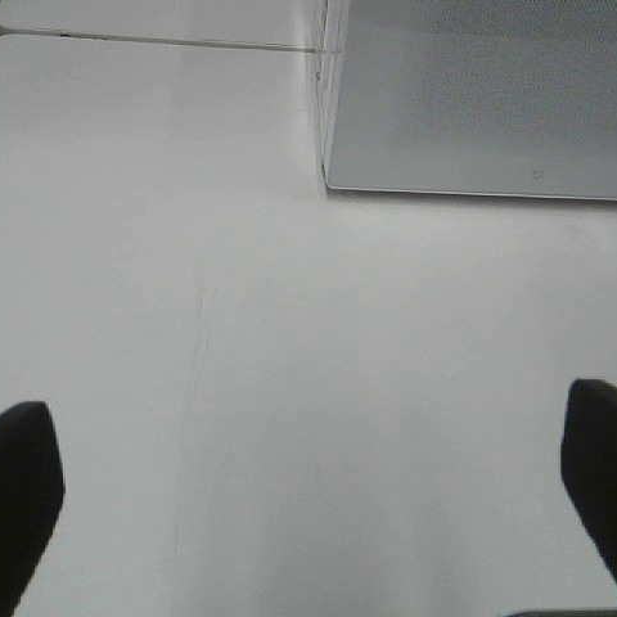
How far does the arm still need to advance before the fingertips are even with the microwave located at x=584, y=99? Measure in cm. Leave out the unit. -> 39.3
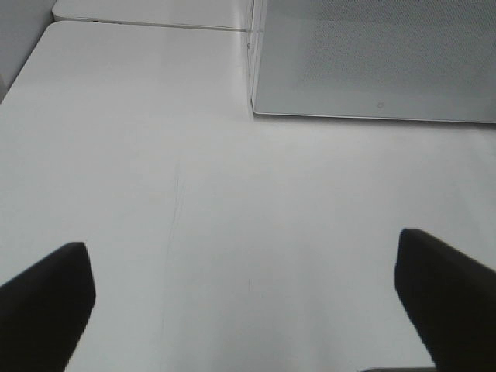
How far does the arm still need to advance before the fingertips are even with the microwave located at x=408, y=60? Measure in cm. Leave out the unit. -> 39.3
